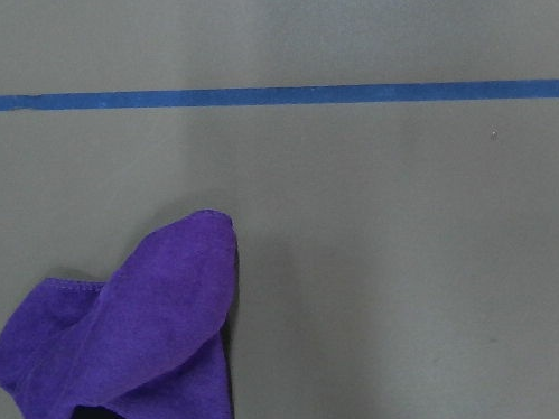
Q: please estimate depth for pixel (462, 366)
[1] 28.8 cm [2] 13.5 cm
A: 1
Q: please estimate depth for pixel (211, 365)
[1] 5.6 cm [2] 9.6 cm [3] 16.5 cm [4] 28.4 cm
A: 4
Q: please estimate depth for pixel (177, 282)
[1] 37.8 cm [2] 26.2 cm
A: 2
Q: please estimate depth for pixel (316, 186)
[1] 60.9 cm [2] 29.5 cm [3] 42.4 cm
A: 2
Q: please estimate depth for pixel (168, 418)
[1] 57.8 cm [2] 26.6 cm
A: 2
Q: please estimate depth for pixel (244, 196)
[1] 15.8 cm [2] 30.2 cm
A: 2
